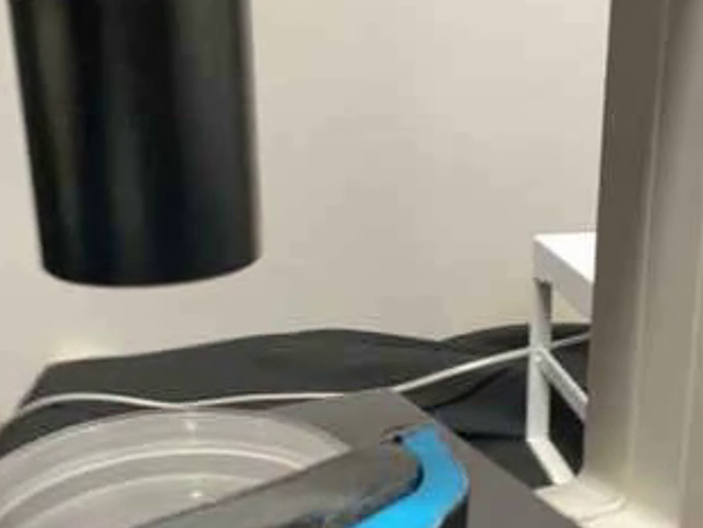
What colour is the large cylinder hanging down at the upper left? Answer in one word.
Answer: Black
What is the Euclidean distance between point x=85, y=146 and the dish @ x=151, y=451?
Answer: 4.1 in
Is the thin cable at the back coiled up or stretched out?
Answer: The thin cable is stretched out across the dark fabric.
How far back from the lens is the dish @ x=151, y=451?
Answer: 10.1 in
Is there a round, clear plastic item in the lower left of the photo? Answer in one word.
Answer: Yes
